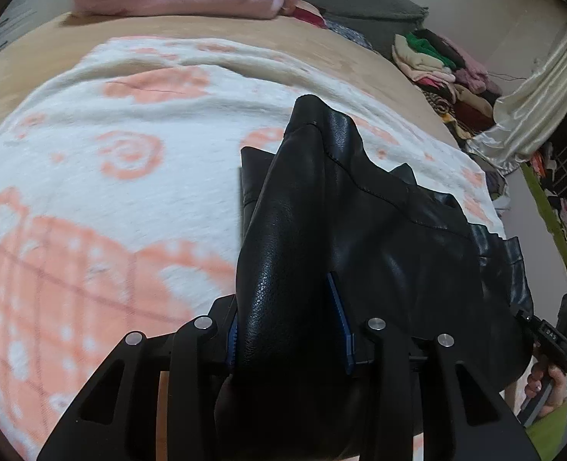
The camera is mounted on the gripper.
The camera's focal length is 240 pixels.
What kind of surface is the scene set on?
It is a bed or similar soft surface covered with a white and peach patterned cloth.
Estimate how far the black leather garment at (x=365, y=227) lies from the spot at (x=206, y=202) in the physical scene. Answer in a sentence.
It's about 0.115 m.
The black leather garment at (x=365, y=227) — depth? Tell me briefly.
Maybe 0.148 m.
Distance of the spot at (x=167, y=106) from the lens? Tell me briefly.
0.200 m from the camera.
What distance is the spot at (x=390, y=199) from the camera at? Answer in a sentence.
The spot at (x=390, y=199) sits about 0.176 m away.
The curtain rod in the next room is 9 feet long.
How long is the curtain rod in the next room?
9 feet
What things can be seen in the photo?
There is a shiny black garment, a white and peach patterned cloth, a pile of folded clothes, a pale curtain, black gripper parts and part of a hand.
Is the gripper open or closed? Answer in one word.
Open
